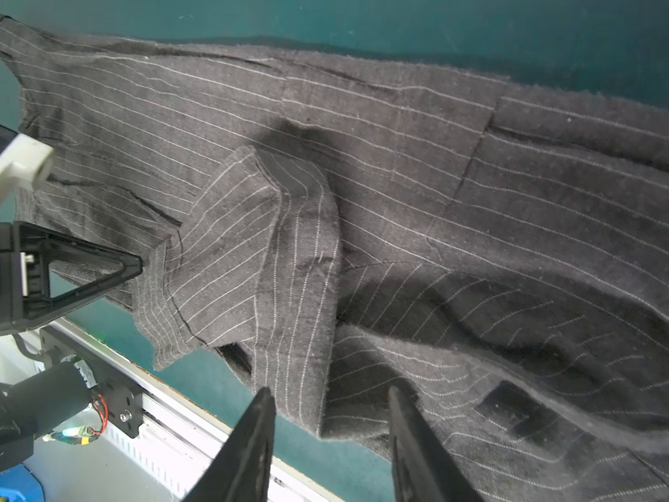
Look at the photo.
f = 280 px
Depth order question: does point <417, 414> come after point <0, 132> going away from the camera? Return a boolean.
Answer:
false
In this picture, how far from the camera is point <286, 314>, in cm? A rough figure will do. Leave out the unit.
Answer:
16
For this image, determine the depth of point <496, 69>. (in cm) A rough figure will do. Leave out the unit.
Answer:
14
Compute the depth of point <267, 294> in camera coordinates. (in cm) A rough figure will do. Leave out the unit.
Answer:
16
how far between point <417, 414> and point <504, 482>
(in cm) A rough figure will do. Leave out the unit.
Answer:
13
